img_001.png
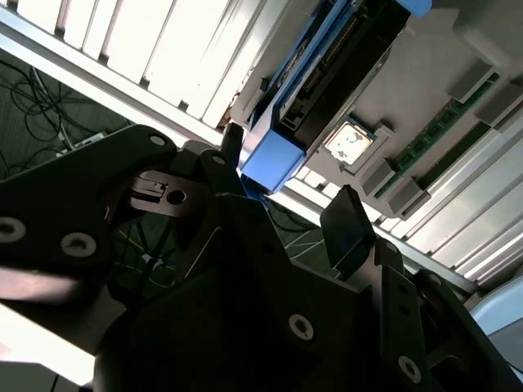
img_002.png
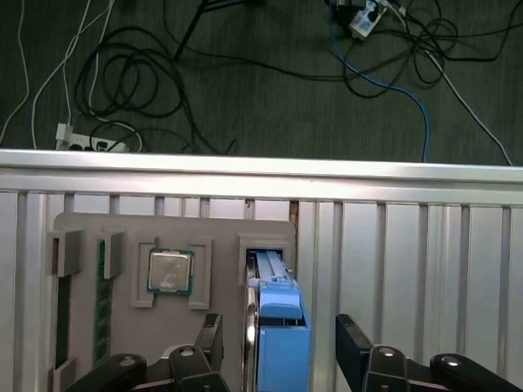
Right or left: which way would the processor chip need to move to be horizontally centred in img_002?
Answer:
right
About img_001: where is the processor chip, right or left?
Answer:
right
